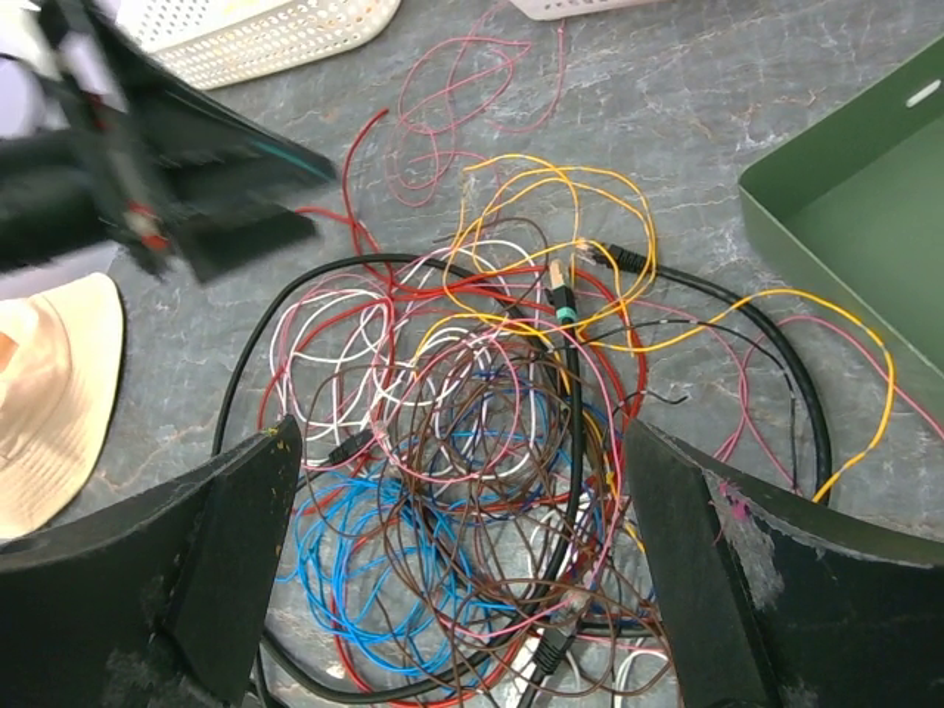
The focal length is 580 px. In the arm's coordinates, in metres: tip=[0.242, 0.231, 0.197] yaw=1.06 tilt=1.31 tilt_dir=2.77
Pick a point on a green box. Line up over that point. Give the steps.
Green box: pixel (844, 202)
Where the gripper would land: (620, 511)
Offset right in the image ~ 0.129 m
Offset up in the image ~ 0.147 m
Image right, in the arm's axes = (cos(yaw), sin(yaw)) = (cos(1.06), sin(1.06)) = (0.489, 0.872)
Image up, in the arm's axes = (-sin(yaw), cos(yaw)) = (-0.872, 0.489)
Move = offset right * image right + offset up * image up = 0.129 * (0.489, 0.872) + 0.147 * (-0.872, 0.489) = (-0.065, 0.184) m
New position = tip + move = (0.242, 0.231) + (-0.065, 0.184) = (0.177, 0.415) m
Length of the move = sqrt((-0.065)**2 + 0.184**2) = 0.195 m
Already lined up (within 0.02 m)? 0.195 >= 0.02, so no
